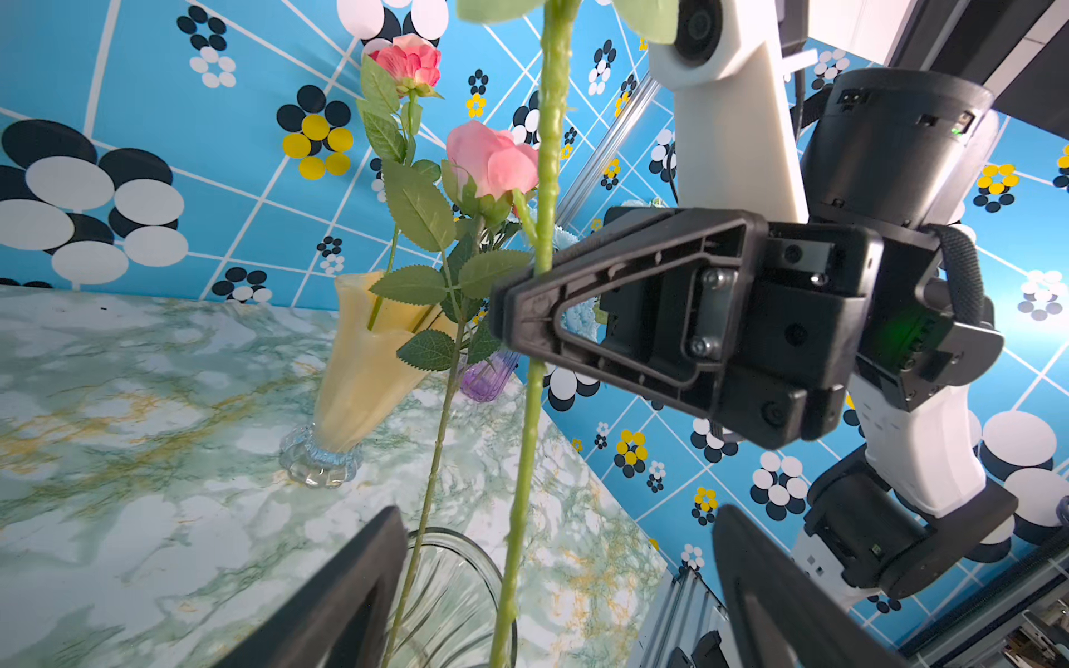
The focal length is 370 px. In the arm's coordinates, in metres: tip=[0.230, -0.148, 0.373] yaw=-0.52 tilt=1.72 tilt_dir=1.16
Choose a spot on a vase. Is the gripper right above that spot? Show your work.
Vase: at (369, 379)
Spot straight below the gripper: below the image
Gap right in the image ≈ -0.101 m
Gap up in the image ≈ 0.273 m
Image right, in the arm's axes = (cos(yaw), sin(yaw)) = (cos(-0.52), sin(-0.52)) = (0.868, -0.497)
Image up, in the arm's axes = (-sin(yaw), cos(yaw)) = (0.497, 0.868)
Move = gap right × image right + gap up × image up = -0.101 × (0.868, -0.497) + 0.273 × (0.497, 0.868) = (0.048, 0.287) m
New position = tip + move = (0.230, -0.148) + (0.048, 0.287) = (0.278, 0.139) m
Distance to move = √(0.048² + 0.287²) = 0.291 m
Lined up (within 0.02 m)? 0.291 ≥ 0.02, so no
